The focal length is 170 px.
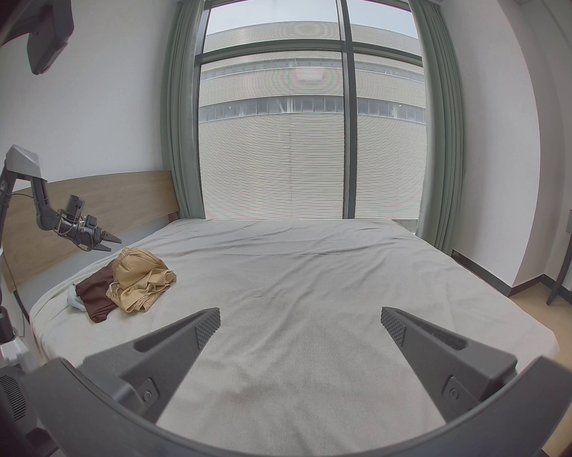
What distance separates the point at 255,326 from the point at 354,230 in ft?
3.085

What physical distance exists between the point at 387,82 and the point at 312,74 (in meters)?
0.688

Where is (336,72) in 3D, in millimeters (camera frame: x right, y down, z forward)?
(442, -1439, 1217)

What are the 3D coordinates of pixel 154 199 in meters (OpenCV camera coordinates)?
(-1.102, -0.230, 1.264)

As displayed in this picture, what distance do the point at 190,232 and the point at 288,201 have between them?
86.9 cm

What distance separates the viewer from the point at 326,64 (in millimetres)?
1201

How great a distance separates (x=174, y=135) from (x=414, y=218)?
92.86 inches

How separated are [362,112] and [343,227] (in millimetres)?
1007

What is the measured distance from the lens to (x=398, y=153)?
127.2 centimetres

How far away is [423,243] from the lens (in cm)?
85.8

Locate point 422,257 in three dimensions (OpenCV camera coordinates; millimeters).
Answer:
(670, 148, 705)

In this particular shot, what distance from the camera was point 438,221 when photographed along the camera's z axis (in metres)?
1.245

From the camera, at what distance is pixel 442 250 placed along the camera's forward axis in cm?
130.6

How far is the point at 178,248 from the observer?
92.9 cm

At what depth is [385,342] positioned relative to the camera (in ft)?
1.085

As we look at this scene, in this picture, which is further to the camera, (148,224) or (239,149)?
(239,149)

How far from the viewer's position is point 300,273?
2.222 feet

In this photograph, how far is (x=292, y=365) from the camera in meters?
0.319

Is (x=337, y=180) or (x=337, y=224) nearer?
(x=337, y=224)

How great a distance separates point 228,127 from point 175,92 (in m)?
0.621
